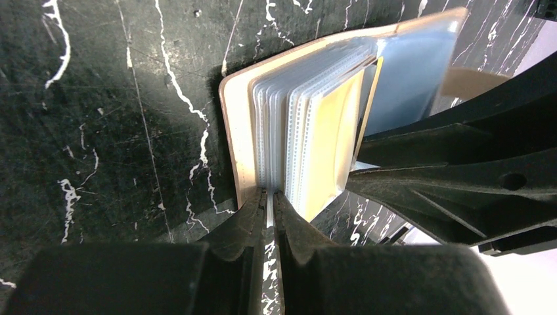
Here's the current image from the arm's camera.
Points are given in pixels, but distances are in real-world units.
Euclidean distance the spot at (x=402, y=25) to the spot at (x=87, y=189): 6.8 in
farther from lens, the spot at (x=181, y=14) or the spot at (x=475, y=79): the spot at (x=475, y=79)
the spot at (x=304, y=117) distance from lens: 4.5 in
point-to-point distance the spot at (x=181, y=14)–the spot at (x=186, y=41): 0.3 in
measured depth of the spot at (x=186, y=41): 3.6 in
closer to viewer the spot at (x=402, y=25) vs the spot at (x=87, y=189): the spot at (x=87, y=189)
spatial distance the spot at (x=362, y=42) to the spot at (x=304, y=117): 2.2 in
